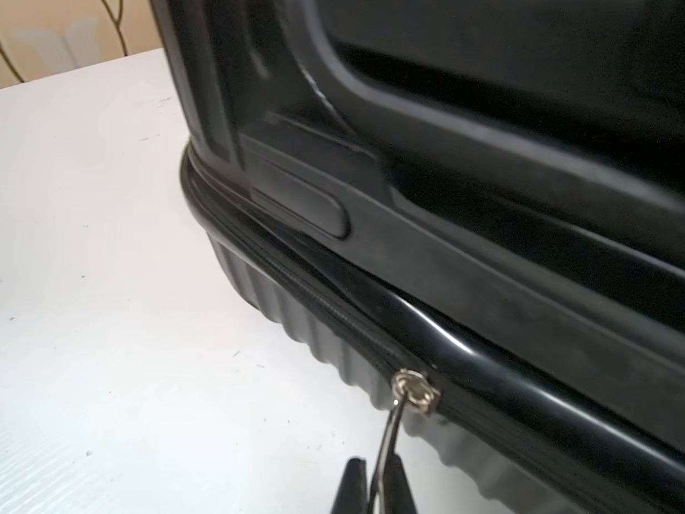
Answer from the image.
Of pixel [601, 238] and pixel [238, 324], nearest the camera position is pixel [601, 238].
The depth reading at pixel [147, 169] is 14.3 in.
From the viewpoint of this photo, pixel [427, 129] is 2.5 in away.
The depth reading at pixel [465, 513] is 6.9 in.
